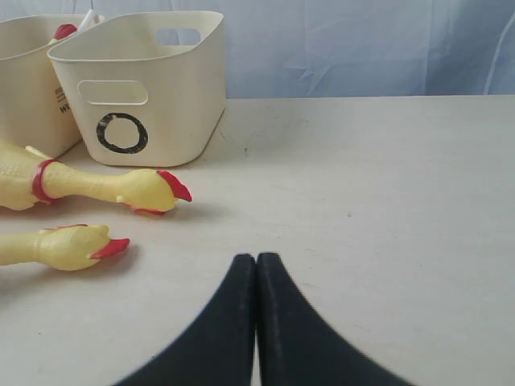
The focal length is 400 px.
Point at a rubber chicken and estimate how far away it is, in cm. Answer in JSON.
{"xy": [76, 247], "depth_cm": 34.5}
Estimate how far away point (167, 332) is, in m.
0.31
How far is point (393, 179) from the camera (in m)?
0.46
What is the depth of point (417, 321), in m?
0.30
